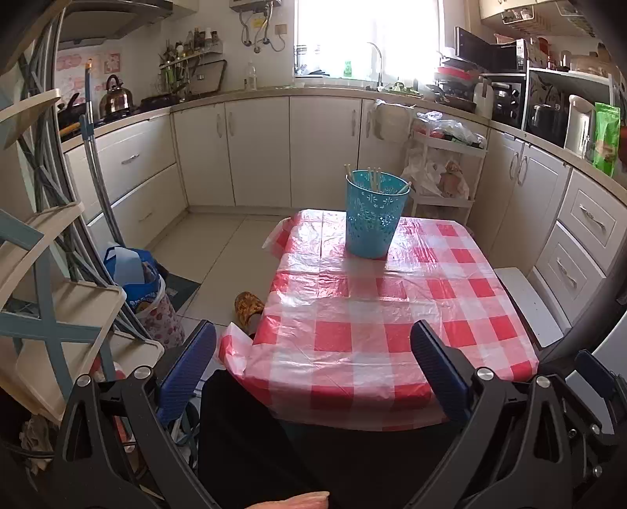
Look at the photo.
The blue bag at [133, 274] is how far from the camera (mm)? 588 mm
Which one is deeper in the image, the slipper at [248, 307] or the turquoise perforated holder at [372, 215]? The slipper
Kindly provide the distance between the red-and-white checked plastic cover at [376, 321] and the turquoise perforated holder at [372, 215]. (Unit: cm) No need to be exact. 19 cm
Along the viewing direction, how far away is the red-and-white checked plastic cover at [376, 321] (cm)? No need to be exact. 37 cm
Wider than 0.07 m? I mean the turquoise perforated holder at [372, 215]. Yes
